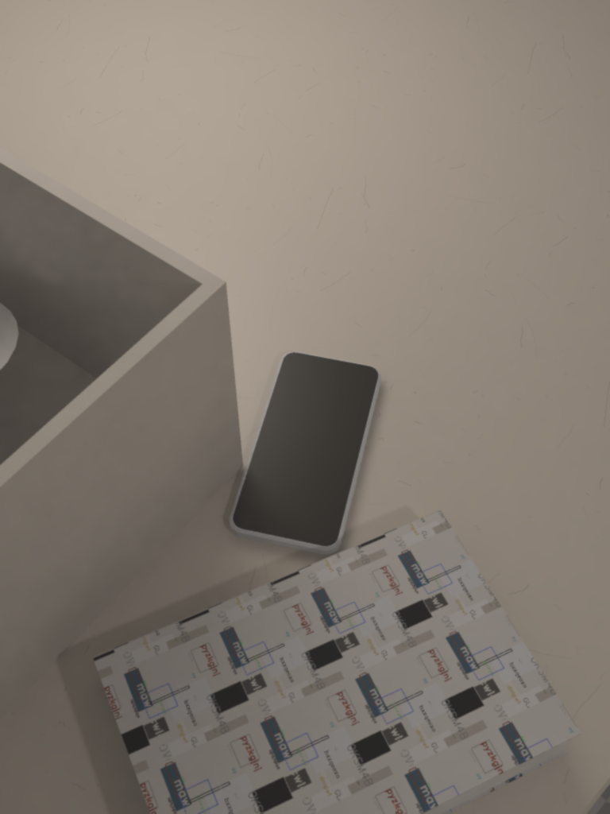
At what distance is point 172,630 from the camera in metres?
0.559

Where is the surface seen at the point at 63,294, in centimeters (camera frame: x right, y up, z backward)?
(-14.7, 6.9, -63.6)

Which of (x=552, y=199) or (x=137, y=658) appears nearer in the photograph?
(x=137, y=658)

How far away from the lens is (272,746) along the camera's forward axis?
52.3cm

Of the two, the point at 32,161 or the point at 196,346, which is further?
the point at 32,161

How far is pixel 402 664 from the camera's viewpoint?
548 mm

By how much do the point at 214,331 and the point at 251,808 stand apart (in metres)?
0.237

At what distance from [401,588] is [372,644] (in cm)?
3.7

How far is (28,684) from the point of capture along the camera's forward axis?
569 millimetres

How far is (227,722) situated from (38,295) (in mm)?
297

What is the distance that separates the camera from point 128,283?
1.871 feet

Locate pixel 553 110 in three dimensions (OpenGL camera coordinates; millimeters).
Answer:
(205, 244, -859)

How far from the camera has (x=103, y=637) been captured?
59.0 centimetres

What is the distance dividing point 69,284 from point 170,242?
163 mm

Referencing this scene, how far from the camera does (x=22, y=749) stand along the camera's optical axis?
553 millimetres

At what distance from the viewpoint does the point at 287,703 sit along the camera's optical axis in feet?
1.757

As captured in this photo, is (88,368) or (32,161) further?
(32,161)
